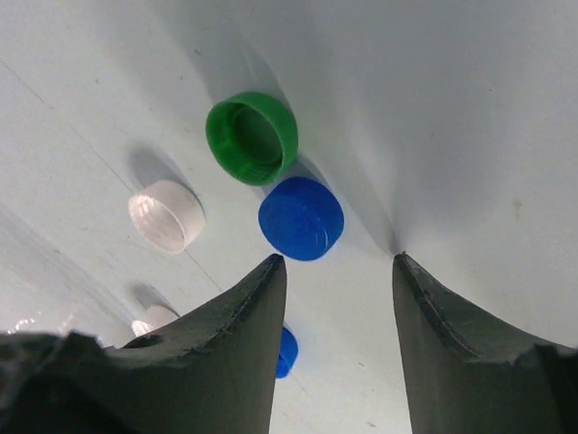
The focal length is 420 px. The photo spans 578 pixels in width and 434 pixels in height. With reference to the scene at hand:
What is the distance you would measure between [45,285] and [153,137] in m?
0.224

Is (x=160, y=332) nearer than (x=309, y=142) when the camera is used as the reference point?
Yes

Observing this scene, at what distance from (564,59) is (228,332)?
3.78 inches

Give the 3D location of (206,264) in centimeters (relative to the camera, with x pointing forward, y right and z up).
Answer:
(21.5, -4.0, -2.4)

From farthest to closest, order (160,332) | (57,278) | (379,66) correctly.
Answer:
(57,278), (379,66), (160,332)

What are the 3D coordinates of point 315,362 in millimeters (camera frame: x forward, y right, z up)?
(217, 14, -75)

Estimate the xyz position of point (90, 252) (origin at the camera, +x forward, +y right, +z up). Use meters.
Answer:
(0.270, -0.120, -0.021)

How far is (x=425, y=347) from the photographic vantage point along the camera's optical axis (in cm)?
8.8

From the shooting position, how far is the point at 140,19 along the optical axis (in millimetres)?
148

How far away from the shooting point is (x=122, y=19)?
153 millimetres

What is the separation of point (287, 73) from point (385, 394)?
157 mm

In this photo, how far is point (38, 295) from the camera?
0.363m

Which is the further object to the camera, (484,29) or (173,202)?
(173,202)

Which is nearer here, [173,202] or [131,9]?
[131,9]

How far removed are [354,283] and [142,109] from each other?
0.358ft

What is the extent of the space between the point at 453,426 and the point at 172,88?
5.59 inches

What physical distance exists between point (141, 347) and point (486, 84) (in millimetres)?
98

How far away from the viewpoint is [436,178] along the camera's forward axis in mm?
123

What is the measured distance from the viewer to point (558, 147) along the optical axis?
100 millimetres

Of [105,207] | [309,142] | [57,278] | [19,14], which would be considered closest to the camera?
[309,142]

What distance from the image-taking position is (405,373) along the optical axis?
0.117m

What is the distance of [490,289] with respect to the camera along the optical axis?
0.135 metres

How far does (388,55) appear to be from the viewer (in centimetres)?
11.0
